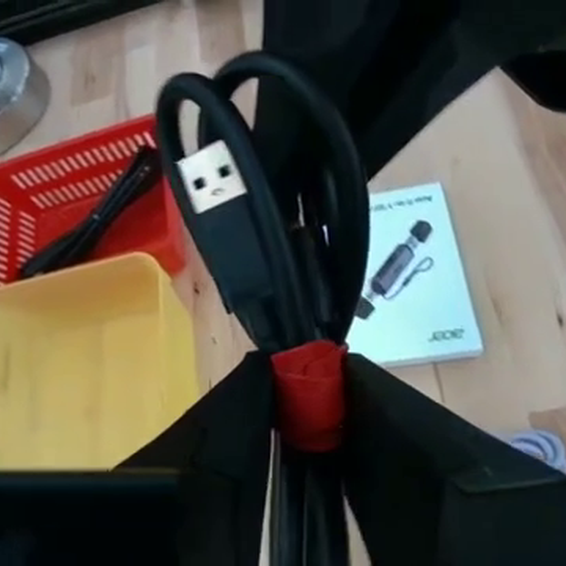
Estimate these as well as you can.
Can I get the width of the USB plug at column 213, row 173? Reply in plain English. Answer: The USB plug at column 213, row 173 has a width of 13 mm.
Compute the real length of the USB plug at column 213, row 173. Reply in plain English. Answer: The true length of the USB plug at column 213, row 173, not its pixel size, is 32 mm.
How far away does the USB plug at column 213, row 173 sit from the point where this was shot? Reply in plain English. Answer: By my estimate, the USB plug at column 213, row 173 is 101 mm from the camera.
